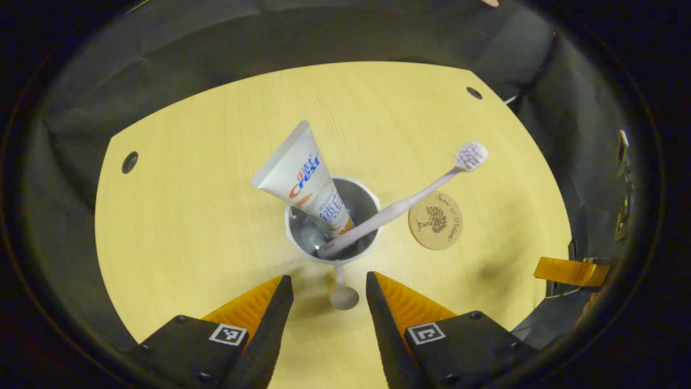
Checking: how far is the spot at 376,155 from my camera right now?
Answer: around 13.2in
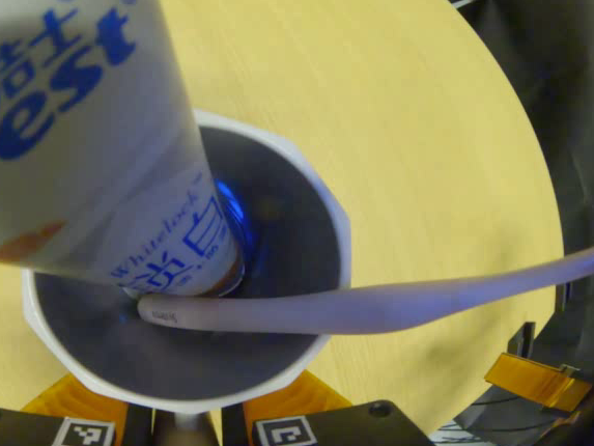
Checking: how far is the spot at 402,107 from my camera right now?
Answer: around 12.6in
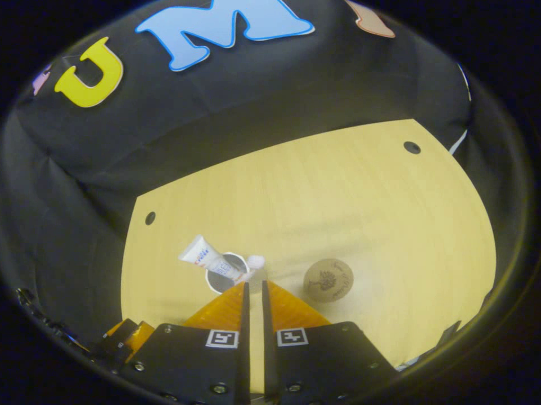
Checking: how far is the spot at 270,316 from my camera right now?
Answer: around 3.5in
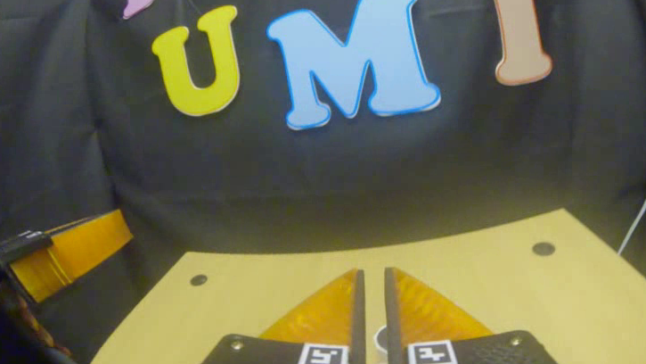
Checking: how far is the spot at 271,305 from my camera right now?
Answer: around 25.3in
